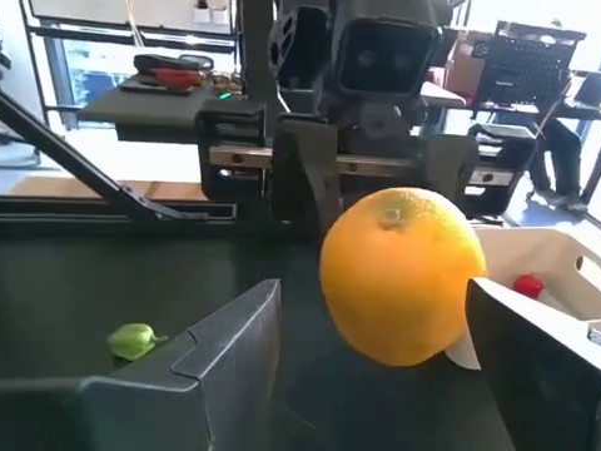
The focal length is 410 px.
<question>How far off is pixel <244, 312> from pixel <458, 295>?
Options: 7.2 centimetres | 15.7 centimetres | 3.3 centimetres</question>
<answer>7.2 centimetres</answer>
<question>So how far away from us is pixel <458, 295> in this picture?
Options: 7.9 centimetres | 12.2 centimetres</question>
<answer>12.2 centimetres</answer>
<question>Pick the nearer of pixel <244, 312> and pixel <547, 74>.
Options: pixel <547, 74> | pixel <244, 312></question>
<answer>pixel <244, 312></answer>
